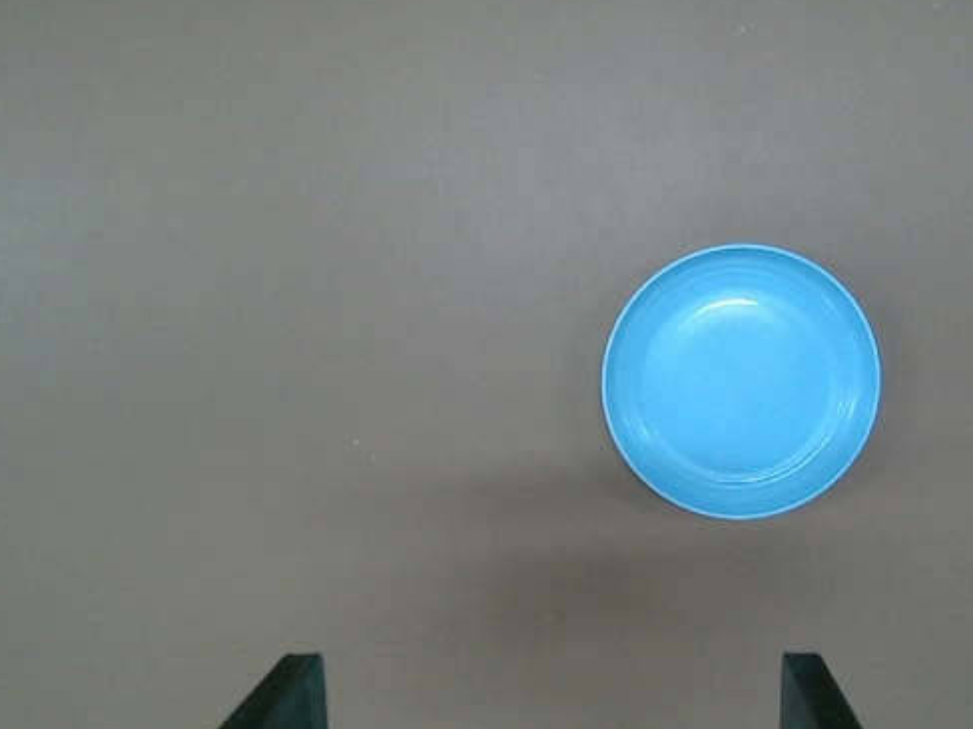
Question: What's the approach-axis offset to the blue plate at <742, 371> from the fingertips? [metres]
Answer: 0.406 metres

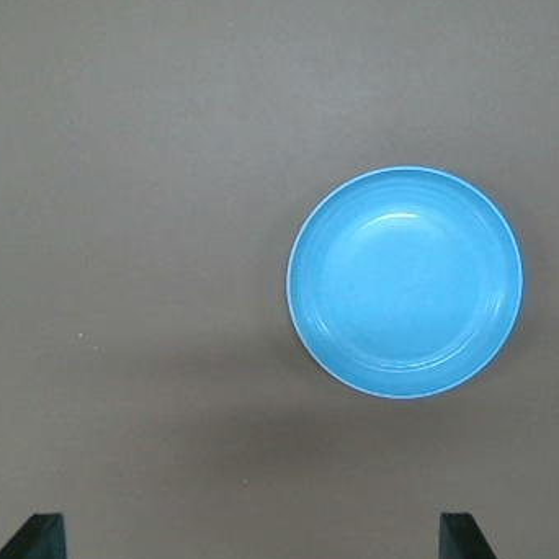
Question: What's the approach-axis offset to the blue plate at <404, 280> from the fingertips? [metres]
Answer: 0.390 metres

